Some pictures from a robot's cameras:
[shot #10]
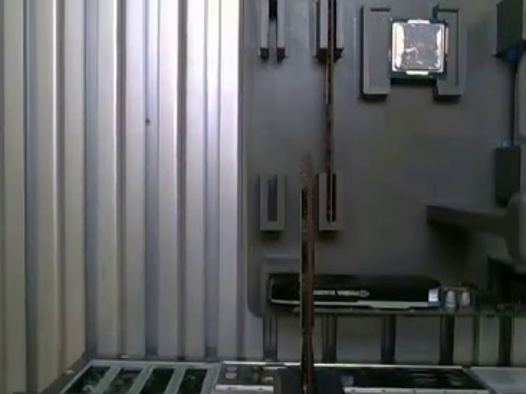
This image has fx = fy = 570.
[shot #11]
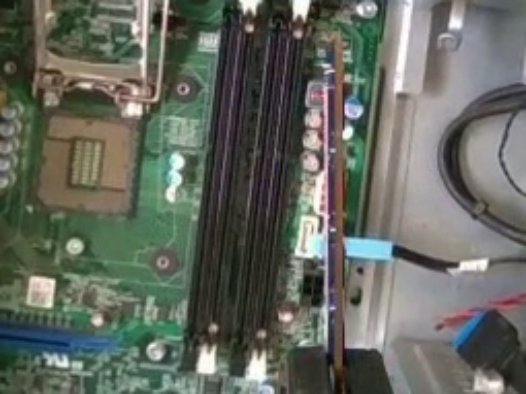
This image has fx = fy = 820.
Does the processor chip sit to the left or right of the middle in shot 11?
left

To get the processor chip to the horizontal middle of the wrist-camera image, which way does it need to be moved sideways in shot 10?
left

